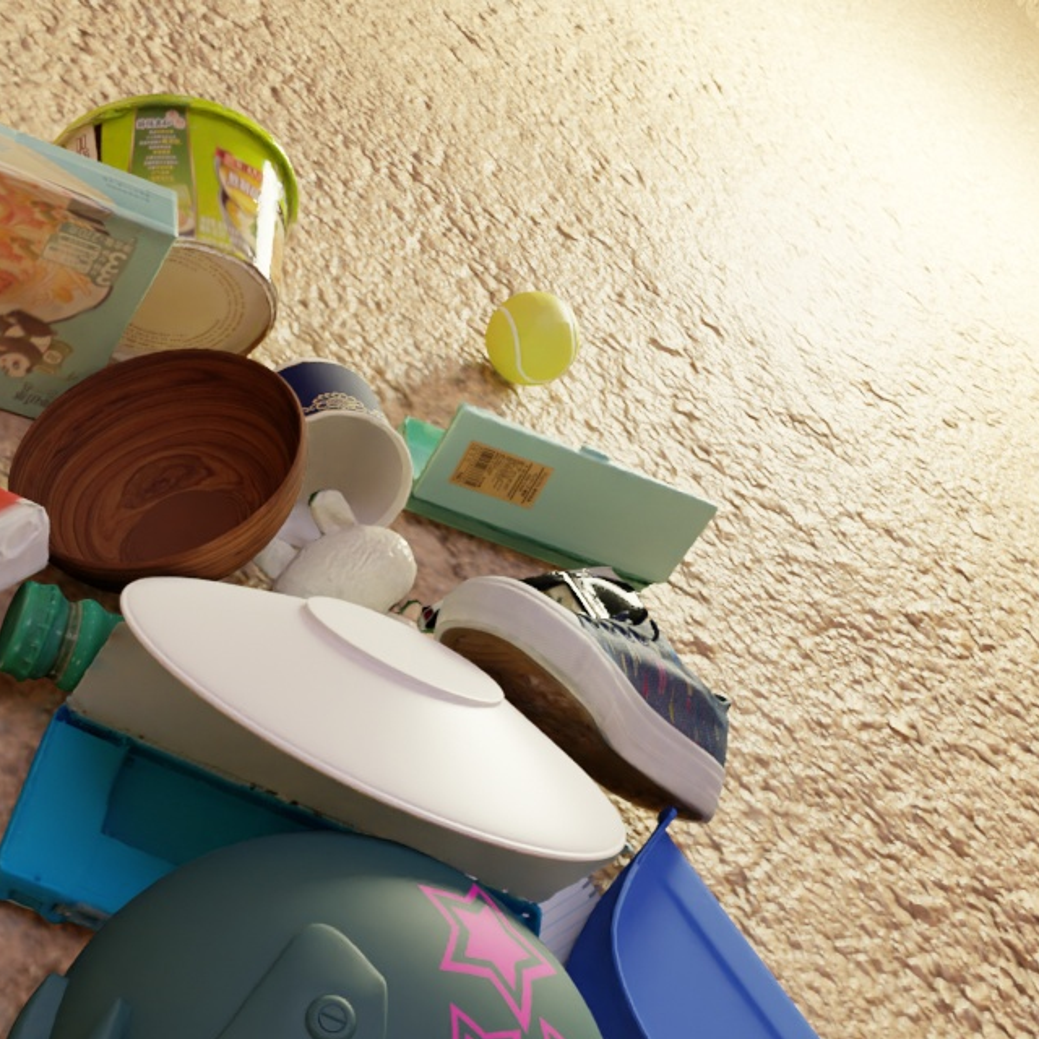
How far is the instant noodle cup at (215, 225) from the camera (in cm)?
82.5
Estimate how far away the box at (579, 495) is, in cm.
91.7
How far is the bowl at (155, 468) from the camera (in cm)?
73.9
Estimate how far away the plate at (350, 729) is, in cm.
61.6
